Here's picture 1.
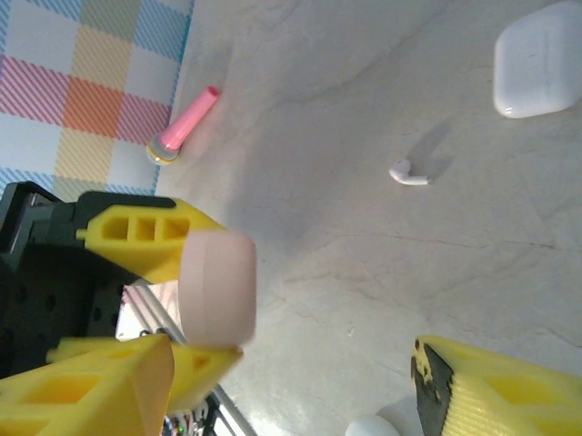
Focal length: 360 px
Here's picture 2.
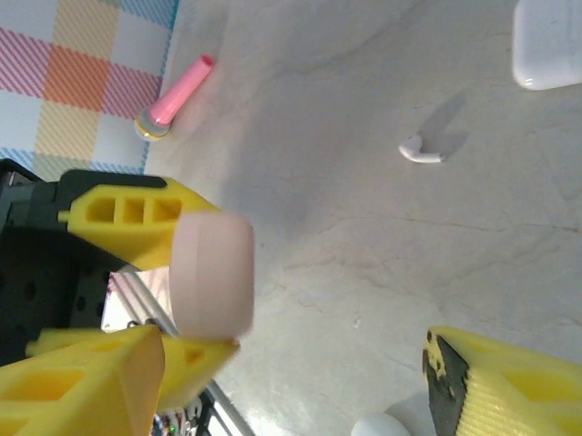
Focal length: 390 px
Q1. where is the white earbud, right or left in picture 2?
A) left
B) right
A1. B) right

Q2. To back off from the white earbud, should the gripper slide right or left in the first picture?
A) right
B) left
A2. B) left

